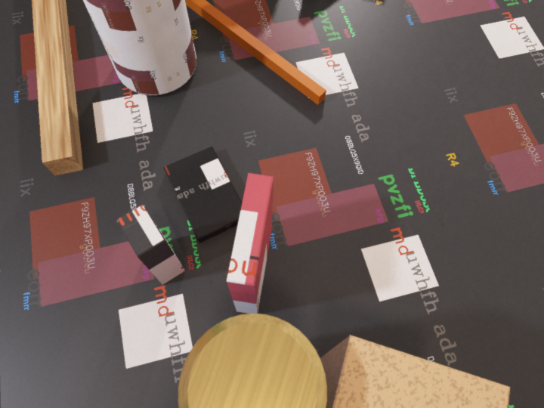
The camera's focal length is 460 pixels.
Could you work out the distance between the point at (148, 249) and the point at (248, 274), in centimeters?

Approx. 6cm

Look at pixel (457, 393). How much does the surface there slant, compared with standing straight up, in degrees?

Approx. 90°

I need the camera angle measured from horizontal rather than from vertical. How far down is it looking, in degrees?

Approx. 67°

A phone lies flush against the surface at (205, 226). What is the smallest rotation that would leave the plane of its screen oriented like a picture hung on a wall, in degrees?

Approx. 90°

